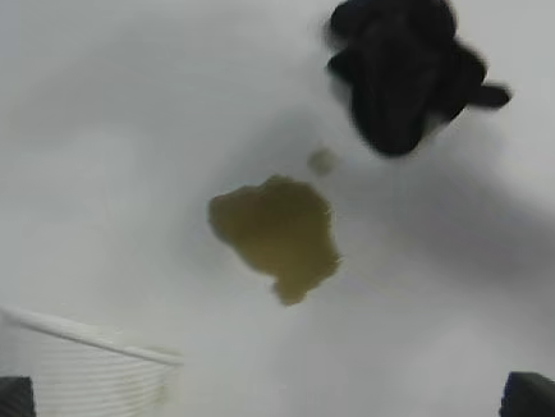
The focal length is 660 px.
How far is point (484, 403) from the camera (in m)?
0.37
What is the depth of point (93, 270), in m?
0.38
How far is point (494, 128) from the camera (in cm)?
39.2
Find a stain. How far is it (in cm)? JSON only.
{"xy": [275, 224], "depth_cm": 36.6}
